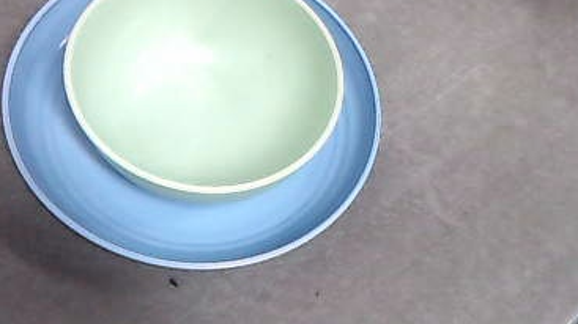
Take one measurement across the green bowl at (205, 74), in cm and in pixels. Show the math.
Actual size: about 14.1 cm
Opposite edges: (65, 78), (342, 78)
Size in the image = 342 - 65 = 277 px
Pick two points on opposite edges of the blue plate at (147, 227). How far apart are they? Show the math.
Actual size: about 19.5 cm
Opposite edges: (3, 110), (378, 110)
Size in the image = 378 - 3 = 375 px
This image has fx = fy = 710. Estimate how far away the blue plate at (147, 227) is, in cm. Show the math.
Distance from the camera = focal length * actual size / size in the image = 710 * 19.5 / 375 = 36.9 cm
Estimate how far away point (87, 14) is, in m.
0.359
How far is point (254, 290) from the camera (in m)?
0.372
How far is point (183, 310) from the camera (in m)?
0.360
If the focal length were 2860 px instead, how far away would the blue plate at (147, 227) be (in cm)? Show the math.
Distance from the camera = focal length * actual size / size in the image = 2860 * 19.5 / 375 = 148.7 cm
